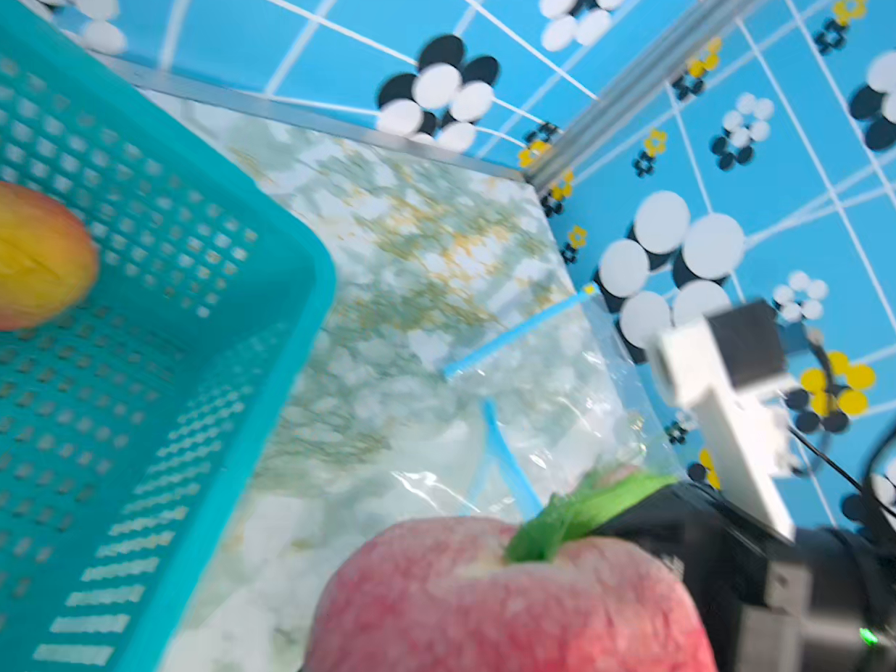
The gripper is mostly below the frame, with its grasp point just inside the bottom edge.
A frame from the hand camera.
**Tell me the horizontal and vertical moves to align the end effector with the wrinkled yellow-red peach located at (5, 251).**
23.6 centimetres left / 3.7 centimetres up

**Does reaching the teal basket located at (14, 480) mean moving the hand left or right?**
left

**how far in front of the tool tip is the wrinkled yellow-red peach located at (5, 251), along the approach**
~17.2 centimetres

